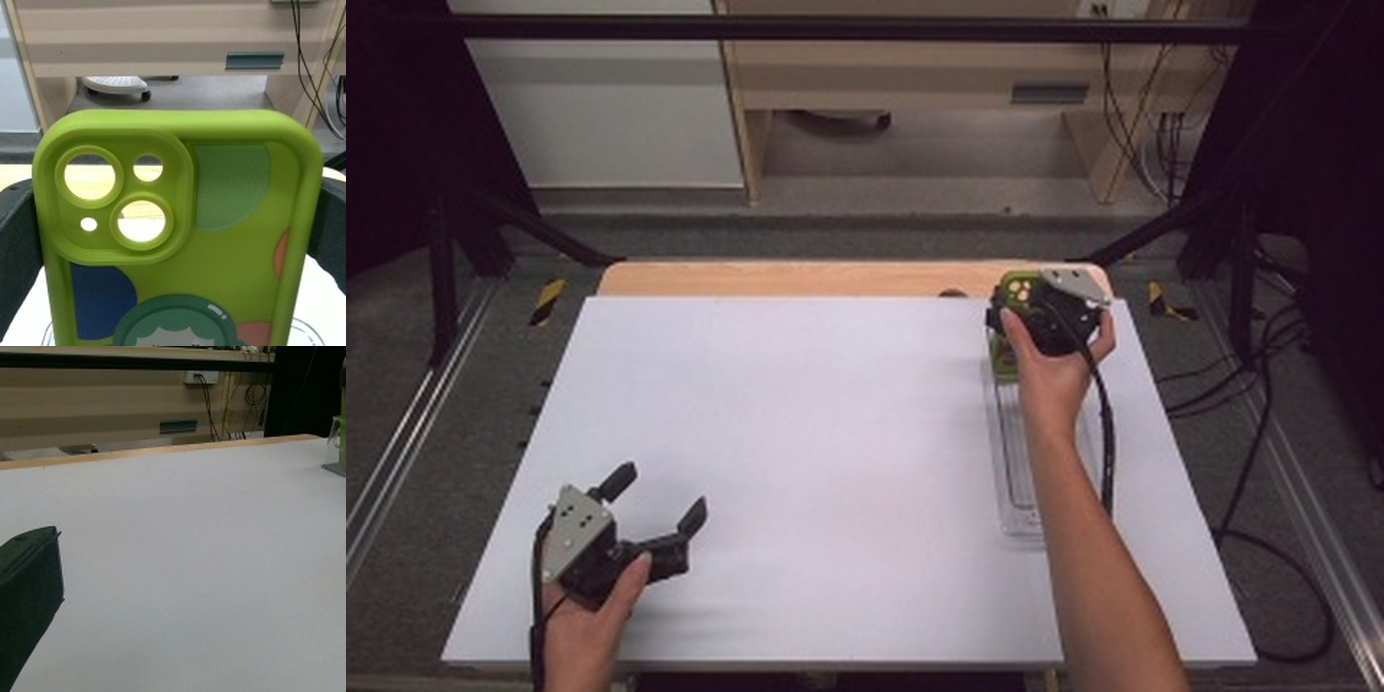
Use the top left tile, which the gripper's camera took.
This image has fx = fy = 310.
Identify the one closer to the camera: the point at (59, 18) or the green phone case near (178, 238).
the green phone case near (178, 238)
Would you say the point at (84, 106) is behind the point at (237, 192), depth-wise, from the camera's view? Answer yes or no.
yes
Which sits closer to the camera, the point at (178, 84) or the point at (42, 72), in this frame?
the point at (42, 72)
